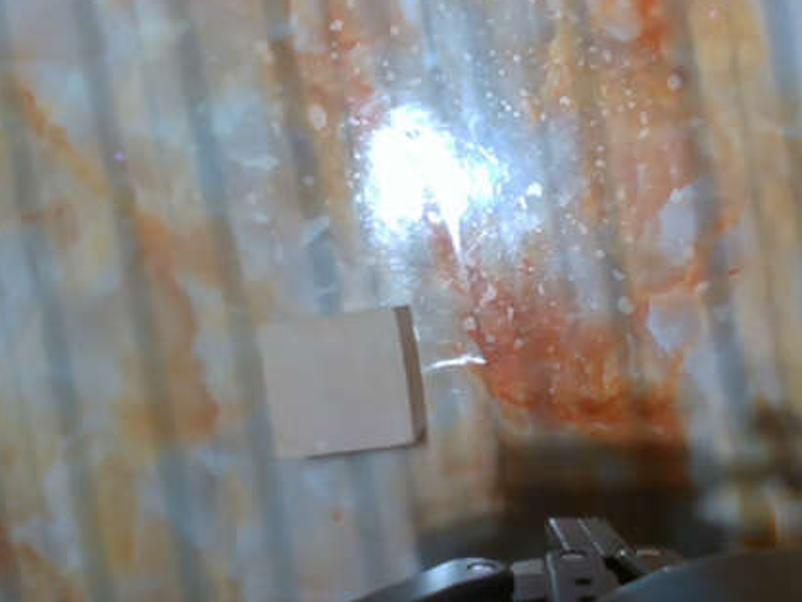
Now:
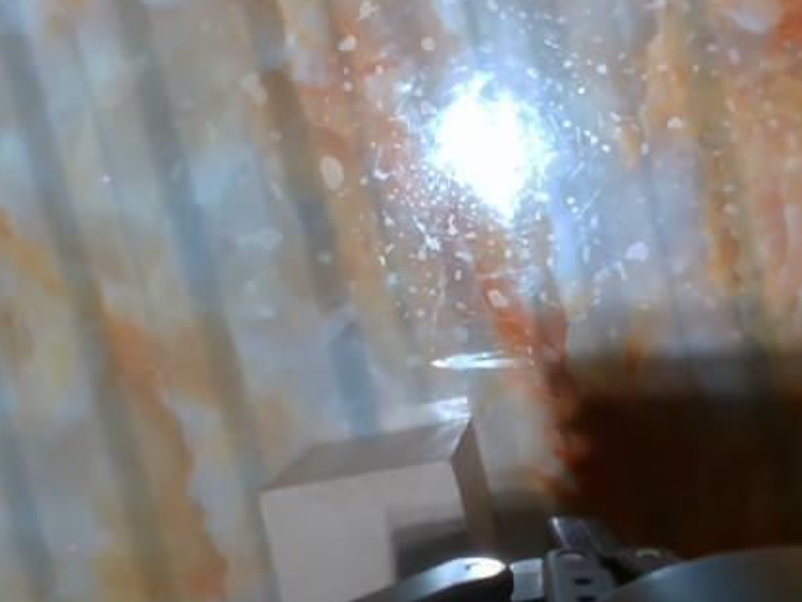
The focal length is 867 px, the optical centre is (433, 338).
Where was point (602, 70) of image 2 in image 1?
[516, 59]
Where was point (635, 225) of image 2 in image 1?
[534, 171]
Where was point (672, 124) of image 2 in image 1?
[562, 100]
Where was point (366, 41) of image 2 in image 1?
[350, 24]
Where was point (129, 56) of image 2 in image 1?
[172, 22]
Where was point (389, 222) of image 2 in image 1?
[357, 156]
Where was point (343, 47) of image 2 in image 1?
[333, 27]
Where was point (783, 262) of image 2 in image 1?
[635, 203]
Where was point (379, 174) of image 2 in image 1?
[353, 121]
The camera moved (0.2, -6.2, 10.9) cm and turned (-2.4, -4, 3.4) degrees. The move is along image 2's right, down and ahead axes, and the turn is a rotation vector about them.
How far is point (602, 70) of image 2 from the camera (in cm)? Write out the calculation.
In image 1: (516, 59)
Lens distortion: small
With the camera's turn undone = (516, 59) rotated by (2.4, 4, -3.4) degrees = (561, 9)
Parallax in y = 9 - 70 = -61 px
Pixels from centre = 9 - 338 = -329 px
Depth = (focal length * move down - pixels from centre * move ahead) / parallax = (867 * (-6.2) - (-329) * 10.9) / (-61) = (-5375.4 - (-3586.1)) / (-61) = -1789.3 / (-61) = 29.3 cm
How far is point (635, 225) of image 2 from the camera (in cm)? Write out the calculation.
In image 1: (534, 171)
Lens distortion: small
With the camera's turn undone = (534, 171) rotated by (2.4, 4, -3.4) degrees = (586, 123)
Parallax in y = 123 - 225 = -102 px
Pixels from centre = 123 - 338 = -215 px
Depth = (focal length * move down - pixels from centre * move ahead) / parallax = (867 * (-6.2) - (-215) * 10.9) / (-102) = (-5375.4 - (-2343.5)) / (-102) = -3031.9 / (-102) = 29.7 cm
